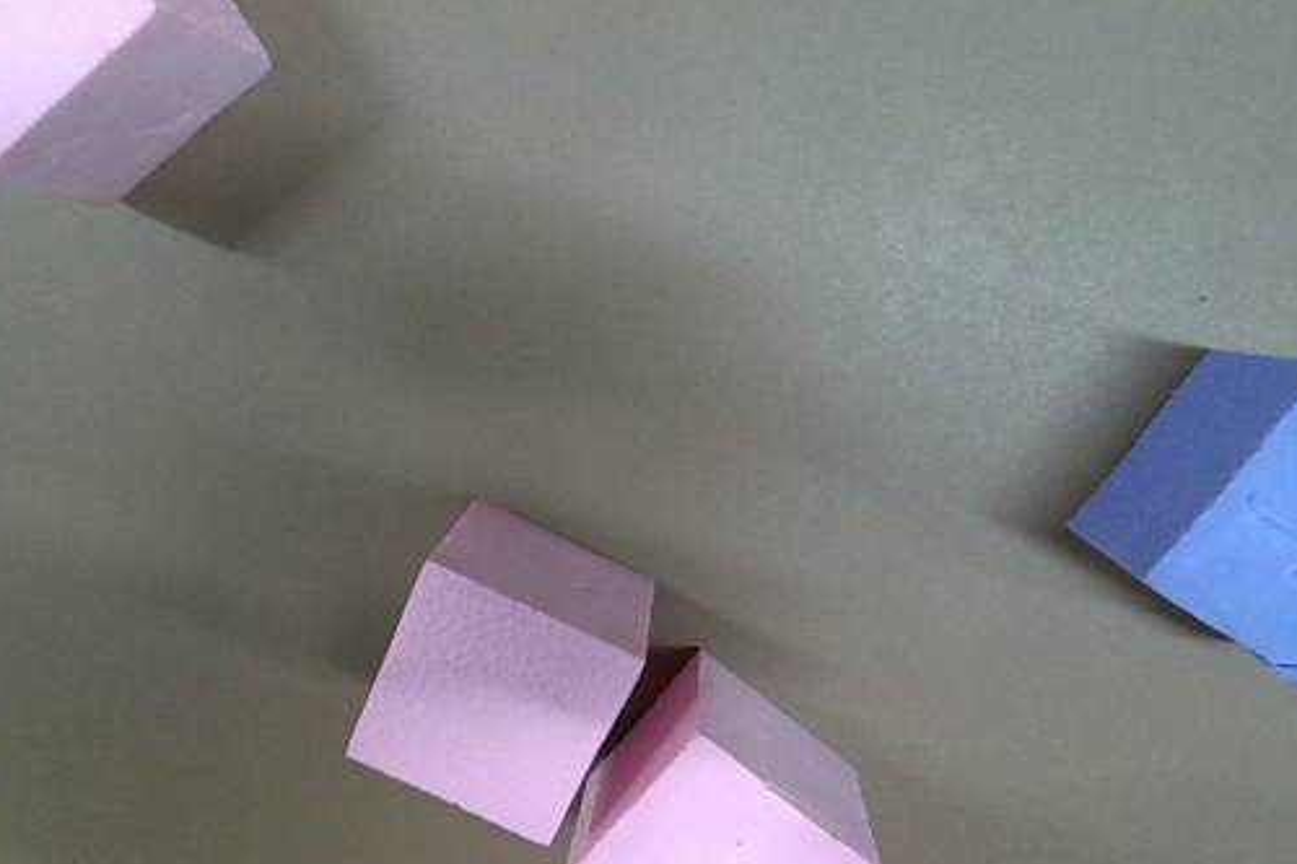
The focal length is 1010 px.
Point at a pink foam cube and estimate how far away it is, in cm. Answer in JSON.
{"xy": [514, 662], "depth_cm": 24.8}
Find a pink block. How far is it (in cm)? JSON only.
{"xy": [722, 834], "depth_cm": 25.8}
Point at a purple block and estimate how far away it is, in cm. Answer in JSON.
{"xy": [1261, 502], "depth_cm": 21.9}
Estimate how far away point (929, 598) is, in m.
0.294
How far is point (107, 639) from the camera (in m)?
0.333
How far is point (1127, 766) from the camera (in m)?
0.300
